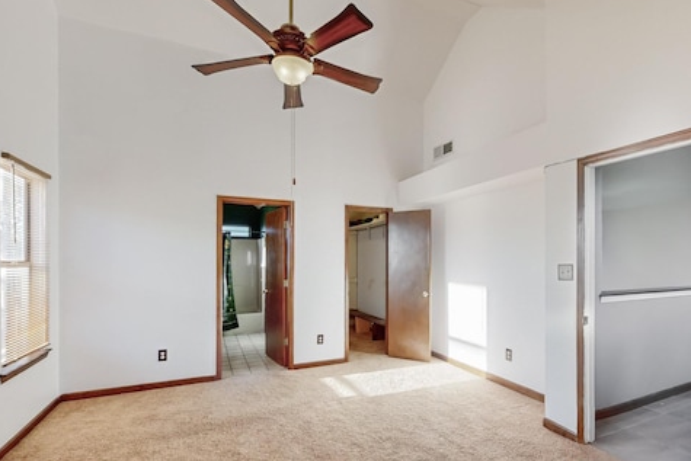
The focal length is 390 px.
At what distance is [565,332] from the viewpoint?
2839mm

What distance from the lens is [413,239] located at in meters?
5.30

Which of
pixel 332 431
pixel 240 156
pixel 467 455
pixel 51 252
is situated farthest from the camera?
pixel 240 156

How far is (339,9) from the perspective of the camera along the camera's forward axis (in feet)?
14.4

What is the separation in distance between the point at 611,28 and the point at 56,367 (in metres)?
5.43

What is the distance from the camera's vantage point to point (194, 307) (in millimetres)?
4523

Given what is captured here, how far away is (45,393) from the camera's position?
3627 mm

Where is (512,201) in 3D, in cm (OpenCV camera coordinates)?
(176, -30, 403)

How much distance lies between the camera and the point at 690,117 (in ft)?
7.06

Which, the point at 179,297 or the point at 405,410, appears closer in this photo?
the point at 405,410

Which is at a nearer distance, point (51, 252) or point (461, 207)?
point (51, 252)

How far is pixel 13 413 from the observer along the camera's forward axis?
119 inches

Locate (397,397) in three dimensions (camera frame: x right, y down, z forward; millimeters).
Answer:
(528, 1660, 3763)

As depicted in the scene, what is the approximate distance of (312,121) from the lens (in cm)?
517

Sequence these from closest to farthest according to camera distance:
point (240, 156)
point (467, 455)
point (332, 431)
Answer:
point (467, 455) < point (332, 431) < point (240, 156)

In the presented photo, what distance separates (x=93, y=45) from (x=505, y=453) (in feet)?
17.1

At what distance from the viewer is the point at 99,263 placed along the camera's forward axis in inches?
165

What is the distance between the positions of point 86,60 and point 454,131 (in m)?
4.08

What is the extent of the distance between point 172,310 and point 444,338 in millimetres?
3347

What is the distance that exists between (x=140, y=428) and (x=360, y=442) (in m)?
1.84

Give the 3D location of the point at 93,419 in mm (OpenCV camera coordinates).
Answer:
(-2155, 1642, 3479)

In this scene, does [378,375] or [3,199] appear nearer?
[3,199]

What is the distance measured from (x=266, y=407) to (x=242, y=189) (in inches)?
97.2
